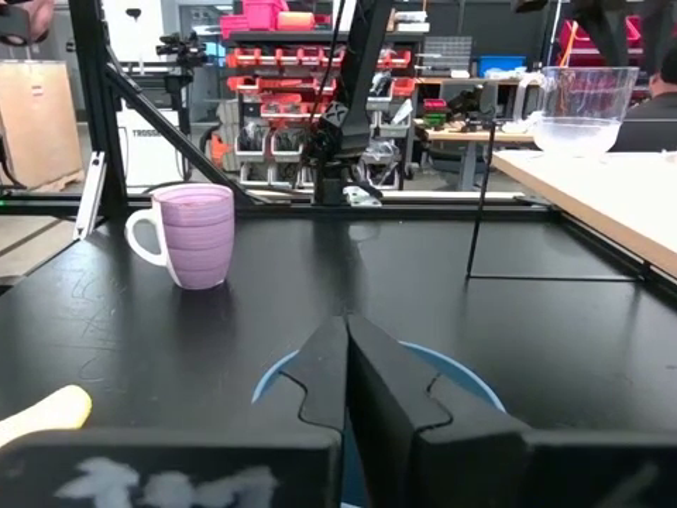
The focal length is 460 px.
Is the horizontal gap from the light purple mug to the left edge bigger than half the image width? no
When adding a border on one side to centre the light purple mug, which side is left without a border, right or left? right
